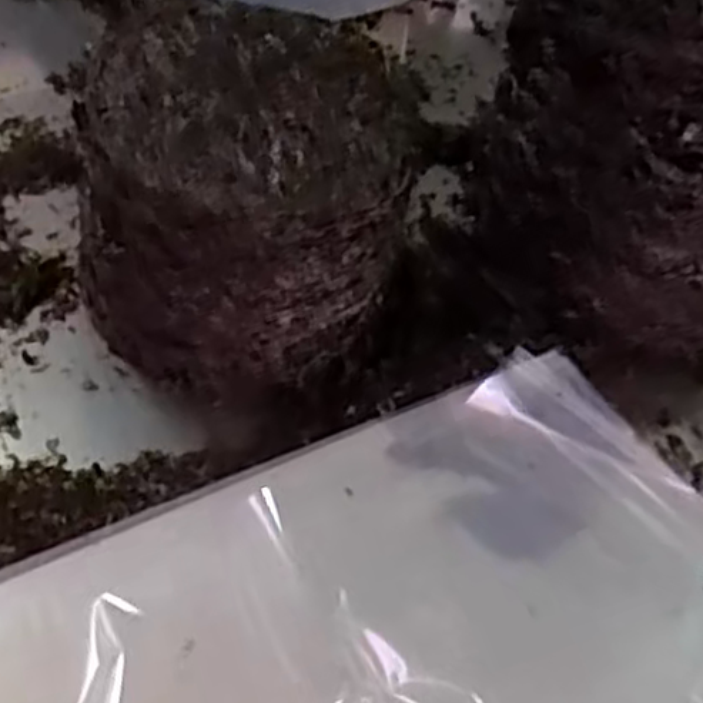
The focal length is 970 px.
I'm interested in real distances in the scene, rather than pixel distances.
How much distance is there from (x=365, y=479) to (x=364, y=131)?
0.20m

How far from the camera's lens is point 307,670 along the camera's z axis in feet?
1.51

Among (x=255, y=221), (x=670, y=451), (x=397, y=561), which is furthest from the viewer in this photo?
(x=670, y=451)

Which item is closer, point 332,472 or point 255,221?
point 255,221

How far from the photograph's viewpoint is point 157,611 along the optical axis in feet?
1.57

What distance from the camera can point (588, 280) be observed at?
0.63 metres

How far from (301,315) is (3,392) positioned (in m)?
0.18

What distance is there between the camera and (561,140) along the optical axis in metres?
0.59

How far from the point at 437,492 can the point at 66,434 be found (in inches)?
8.34

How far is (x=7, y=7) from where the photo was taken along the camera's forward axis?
2.768 feet

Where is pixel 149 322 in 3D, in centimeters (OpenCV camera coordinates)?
(-12.0, -1.7, 56.6)

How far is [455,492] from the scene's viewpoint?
0.57 meters

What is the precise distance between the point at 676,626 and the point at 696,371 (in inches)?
7.17

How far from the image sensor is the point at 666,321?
65.5cm

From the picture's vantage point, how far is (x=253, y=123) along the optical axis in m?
0.54

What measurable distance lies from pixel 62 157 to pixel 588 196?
36.6 cm

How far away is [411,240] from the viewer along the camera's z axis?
0.71m

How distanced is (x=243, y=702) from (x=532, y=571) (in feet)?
0.62

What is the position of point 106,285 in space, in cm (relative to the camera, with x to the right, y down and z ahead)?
(-14.7, -3.9, 56.7)

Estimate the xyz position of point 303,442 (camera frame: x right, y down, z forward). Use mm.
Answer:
(-29, 51, 564)

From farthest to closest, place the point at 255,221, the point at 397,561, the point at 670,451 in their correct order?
the point at 670,451, the point at 397,561, the point at 255,221

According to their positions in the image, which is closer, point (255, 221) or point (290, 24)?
point (255, 221)
